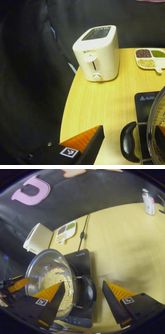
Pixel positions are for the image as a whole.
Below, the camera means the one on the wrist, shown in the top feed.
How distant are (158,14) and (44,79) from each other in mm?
627

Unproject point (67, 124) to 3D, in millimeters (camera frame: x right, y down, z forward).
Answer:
(-55, 134, 281)

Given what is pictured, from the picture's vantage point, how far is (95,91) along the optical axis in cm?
32.8

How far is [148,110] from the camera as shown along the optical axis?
18.3 cm

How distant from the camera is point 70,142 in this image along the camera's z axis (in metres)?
0.099

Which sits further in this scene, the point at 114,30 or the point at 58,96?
the point at 58,96

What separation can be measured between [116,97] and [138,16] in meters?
0.396

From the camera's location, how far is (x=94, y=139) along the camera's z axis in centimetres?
10.4

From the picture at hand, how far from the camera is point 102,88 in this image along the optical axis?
327 millimetres

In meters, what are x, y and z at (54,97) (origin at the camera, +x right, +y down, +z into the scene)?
(-0.164, 0.085, 0.556)

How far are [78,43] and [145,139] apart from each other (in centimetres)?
31.5

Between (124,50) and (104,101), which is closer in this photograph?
(104,101)

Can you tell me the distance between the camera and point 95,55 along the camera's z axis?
263 millimetres

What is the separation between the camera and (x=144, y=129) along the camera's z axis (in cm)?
16.4

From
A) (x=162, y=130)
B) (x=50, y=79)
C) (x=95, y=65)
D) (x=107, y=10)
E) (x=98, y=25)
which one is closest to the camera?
(x=162, y=130)

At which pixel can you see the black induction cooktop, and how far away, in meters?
[145, 103], 0.198 meters

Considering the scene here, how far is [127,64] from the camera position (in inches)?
14.59

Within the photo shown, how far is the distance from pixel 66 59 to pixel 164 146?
24.98 inches
